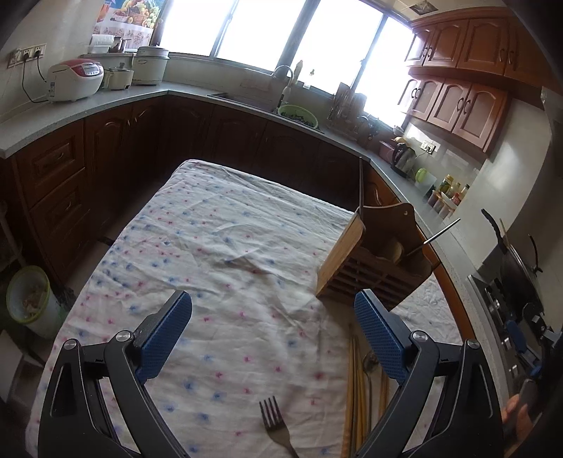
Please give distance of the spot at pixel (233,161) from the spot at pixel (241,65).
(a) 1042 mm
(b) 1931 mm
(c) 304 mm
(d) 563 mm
a
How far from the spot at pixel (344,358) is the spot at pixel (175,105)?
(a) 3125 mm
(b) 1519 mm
b
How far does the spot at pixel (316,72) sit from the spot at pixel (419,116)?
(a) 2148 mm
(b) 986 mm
b
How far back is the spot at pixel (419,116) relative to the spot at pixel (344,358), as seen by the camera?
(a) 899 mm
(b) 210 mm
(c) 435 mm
a
